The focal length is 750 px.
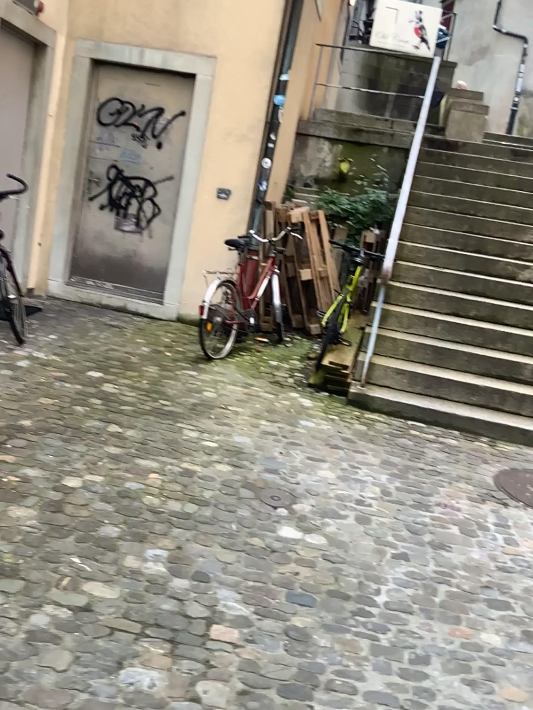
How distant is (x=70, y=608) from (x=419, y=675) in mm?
1151

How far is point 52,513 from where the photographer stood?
10.0 feet

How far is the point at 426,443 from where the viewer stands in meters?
4.71

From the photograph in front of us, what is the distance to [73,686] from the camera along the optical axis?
2148mm

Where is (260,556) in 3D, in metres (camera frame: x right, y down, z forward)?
(-0.03, 0.80, 3.02)

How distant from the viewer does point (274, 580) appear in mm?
2852

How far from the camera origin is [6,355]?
16.0ft

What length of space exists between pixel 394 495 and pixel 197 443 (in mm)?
1068

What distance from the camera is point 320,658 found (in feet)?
8.02

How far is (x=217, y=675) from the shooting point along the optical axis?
229 centimetres

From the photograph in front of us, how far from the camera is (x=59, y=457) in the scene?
358 centimetres

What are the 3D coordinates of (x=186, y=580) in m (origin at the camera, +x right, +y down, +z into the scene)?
(-0.29, 0.82, 2.75)

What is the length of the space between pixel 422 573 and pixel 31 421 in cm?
211

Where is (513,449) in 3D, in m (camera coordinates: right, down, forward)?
(1.57, 0.60, 4.82)

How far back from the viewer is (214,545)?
304 cm
